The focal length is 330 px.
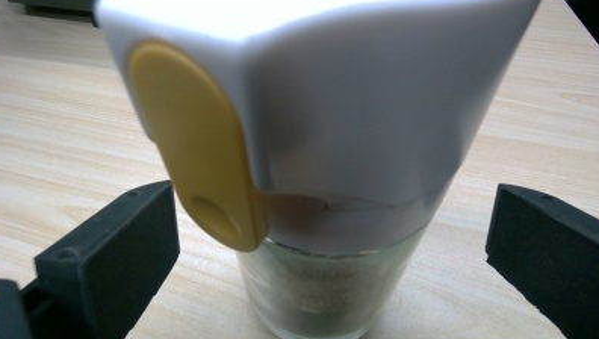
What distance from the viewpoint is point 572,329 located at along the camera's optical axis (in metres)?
0.068

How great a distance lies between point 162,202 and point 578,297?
93mm

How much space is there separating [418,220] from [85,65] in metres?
0.338

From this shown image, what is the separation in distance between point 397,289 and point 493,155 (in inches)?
4.92

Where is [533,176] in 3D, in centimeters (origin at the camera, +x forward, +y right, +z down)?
(20.6, 14.8, 0.4)

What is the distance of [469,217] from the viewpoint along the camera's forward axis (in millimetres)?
185

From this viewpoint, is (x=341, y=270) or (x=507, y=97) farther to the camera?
(x=507, y=97)

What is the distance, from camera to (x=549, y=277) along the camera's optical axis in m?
0.072

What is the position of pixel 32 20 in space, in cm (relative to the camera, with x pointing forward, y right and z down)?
(37.2, -30.1, -16.8)

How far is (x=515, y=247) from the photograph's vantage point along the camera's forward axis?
0.080 m

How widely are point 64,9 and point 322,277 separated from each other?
0.473 m

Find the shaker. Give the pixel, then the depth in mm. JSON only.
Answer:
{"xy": [315, 141], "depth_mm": 42}

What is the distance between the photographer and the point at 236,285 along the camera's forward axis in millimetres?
157

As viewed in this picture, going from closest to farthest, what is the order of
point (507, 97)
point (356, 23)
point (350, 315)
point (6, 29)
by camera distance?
1. point (356, 23)
2. point (350, 315)
3. point (507, 97)
4. point (6, 29)

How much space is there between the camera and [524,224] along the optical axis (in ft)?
0.253

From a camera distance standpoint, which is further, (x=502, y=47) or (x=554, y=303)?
(x=554, y=303)

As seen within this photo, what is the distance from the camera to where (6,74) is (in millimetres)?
292

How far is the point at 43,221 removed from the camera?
18.6 centimetres
